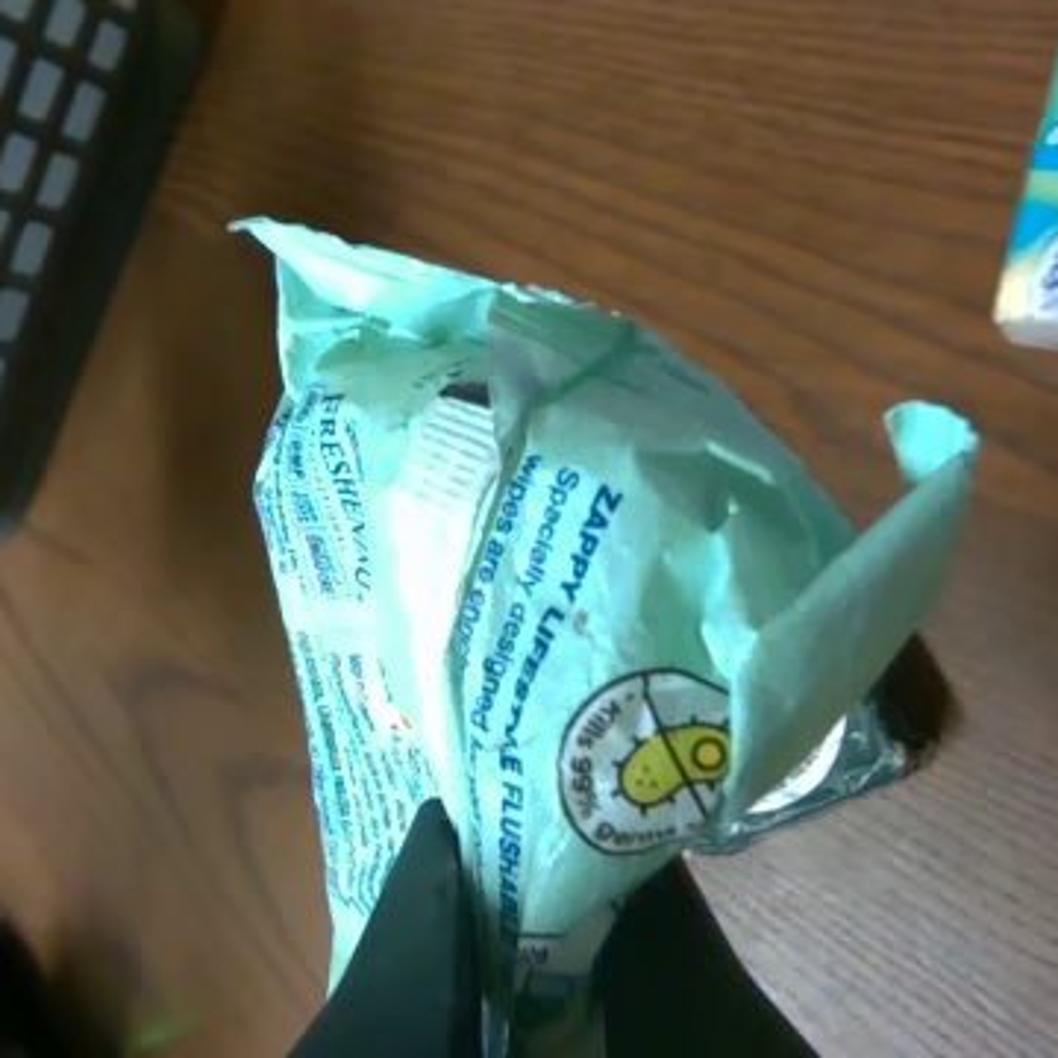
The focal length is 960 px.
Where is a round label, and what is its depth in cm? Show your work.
Position in the image: (645, 759)
Edge pixels: (645, 671), (645, 850)
Span in the image = 850 - 671 = 179 px
Actual span ≈ 1.3 cm
Distance = focal length * actual span / span in the image = 960 * 1.3 / 179 = 7.0 cm
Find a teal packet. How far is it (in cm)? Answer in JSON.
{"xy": [598, 615], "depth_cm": 6.4}
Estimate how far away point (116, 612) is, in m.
0.478
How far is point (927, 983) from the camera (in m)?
0.237
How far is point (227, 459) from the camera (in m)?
0.439
